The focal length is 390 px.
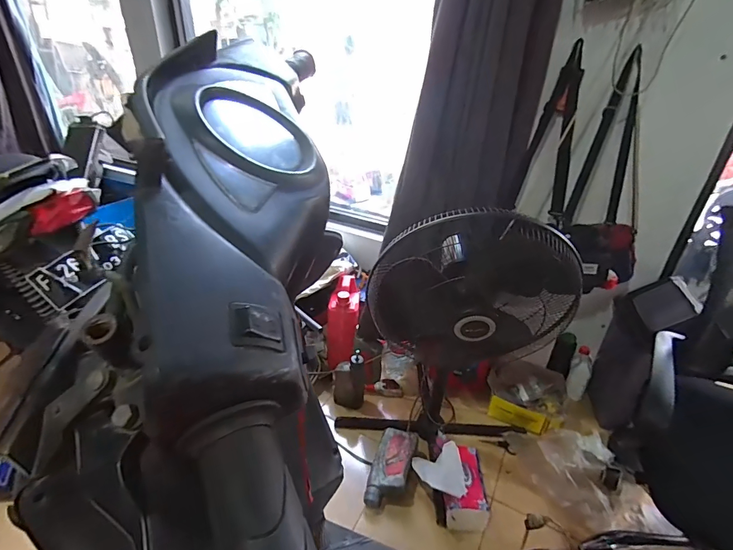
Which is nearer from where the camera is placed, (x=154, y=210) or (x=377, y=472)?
(x=154, y=210)

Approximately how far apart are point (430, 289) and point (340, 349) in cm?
69.3

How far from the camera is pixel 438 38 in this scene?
1063mm

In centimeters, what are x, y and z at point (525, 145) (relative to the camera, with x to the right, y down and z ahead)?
(46.7, -37.9, 113.7)

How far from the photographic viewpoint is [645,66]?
0.981 metres

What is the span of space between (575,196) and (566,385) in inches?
27.24

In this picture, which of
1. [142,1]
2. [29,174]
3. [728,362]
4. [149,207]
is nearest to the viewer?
[149,207]

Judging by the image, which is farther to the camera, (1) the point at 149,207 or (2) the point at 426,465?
(2) the point at 426,465

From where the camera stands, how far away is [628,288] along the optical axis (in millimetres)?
1249

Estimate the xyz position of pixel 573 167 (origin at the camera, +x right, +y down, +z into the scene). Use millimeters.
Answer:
(587, -304, 1098)

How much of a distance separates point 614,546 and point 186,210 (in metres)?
1.246

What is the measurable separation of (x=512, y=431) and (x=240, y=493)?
1288mm

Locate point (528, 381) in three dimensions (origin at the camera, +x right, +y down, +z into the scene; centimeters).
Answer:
(56.2, 37.0, 134.4)

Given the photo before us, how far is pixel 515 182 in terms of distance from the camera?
1.170 m

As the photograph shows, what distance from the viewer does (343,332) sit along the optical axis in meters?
1.384

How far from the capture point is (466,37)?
3.387 feet

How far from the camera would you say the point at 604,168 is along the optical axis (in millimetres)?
1060

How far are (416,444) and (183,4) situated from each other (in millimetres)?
2212

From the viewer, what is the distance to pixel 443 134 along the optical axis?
1143mm

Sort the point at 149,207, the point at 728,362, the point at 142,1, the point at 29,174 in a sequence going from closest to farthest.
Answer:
the point at 149,207, the point at 29,174, the point at 728,362, the point at 142,1

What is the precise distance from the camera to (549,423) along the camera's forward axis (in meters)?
1.238

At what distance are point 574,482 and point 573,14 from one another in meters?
1.268
